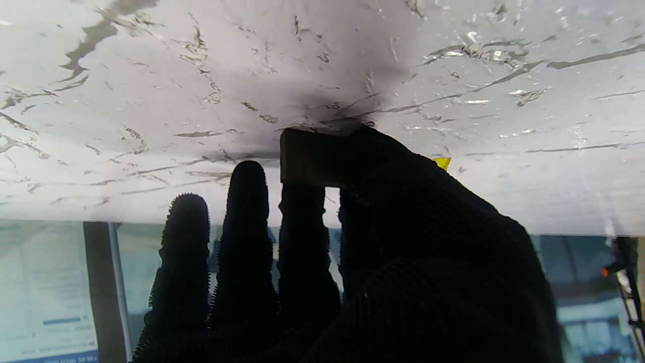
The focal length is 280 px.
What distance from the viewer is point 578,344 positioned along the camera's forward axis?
0.712 metres

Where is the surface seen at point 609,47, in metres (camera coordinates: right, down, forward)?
(0.072, -0.033, 0.066)

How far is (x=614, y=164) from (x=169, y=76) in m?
0.217

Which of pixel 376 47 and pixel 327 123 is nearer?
pixel 376 47

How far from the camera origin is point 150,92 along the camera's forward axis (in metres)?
0.084

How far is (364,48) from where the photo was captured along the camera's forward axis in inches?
2.62

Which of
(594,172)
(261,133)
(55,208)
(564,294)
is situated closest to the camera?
(261,133)

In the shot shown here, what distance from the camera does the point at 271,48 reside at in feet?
0.219

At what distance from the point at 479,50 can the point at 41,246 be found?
0.617 m

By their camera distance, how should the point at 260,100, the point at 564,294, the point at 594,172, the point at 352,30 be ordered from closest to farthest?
the point at 352,30 < the point at 260,100 < the point at 594,172 < the point at 564,294

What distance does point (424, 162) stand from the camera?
6.9 cm

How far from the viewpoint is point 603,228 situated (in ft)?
1.533

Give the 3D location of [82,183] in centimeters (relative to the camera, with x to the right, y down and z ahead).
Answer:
(-15.3, 0.2, 18.0)

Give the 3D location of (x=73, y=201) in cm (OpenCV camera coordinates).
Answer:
(-20.5, 1.8, 23.2)

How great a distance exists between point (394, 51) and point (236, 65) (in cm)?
4.0

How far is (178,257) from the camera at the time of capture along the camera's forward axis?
4.02 inches

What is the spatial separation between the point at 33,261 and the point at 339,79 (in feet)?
1.914

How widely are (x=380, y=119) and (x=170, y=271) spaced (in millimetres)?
93

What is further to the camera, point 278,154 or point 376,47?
point 278,154

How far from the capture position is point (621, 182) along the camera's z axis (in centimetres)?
18.0

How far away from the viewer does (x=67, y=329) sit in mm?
405

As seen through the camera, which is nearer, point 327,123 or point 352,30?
point 352,30
